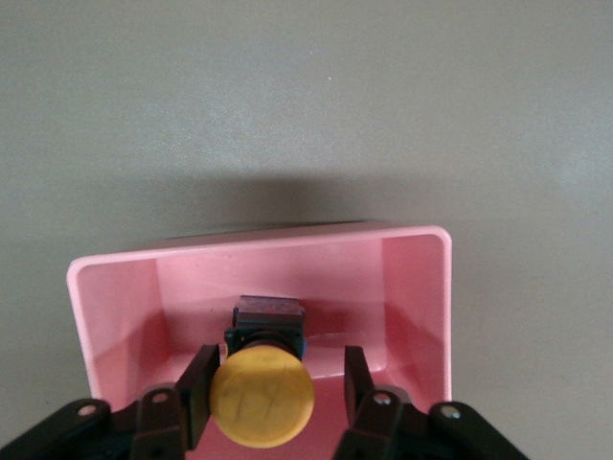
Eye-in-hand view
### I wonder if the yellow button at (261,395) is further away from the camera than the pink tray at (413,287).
no

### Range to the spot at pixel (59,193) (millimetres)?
195 mm

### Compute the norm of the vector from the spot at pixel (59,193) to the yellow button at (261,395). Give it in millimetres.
152 mm

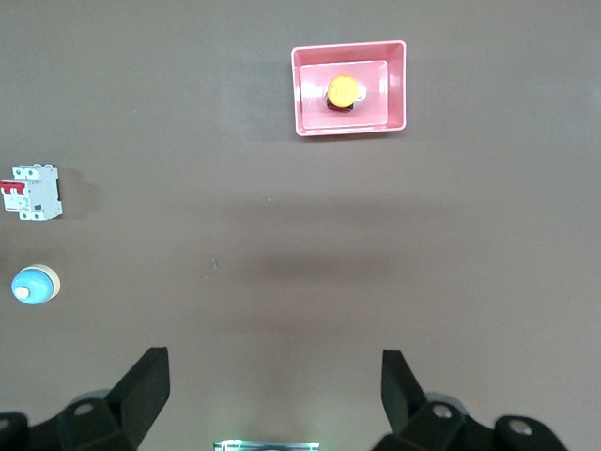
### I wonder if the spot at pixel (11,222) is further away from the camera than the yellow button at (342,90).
yes

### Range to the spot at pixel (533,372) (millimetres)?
638 mm

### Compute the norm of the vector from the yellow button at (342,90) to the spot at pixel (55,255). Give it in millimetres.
524 mm

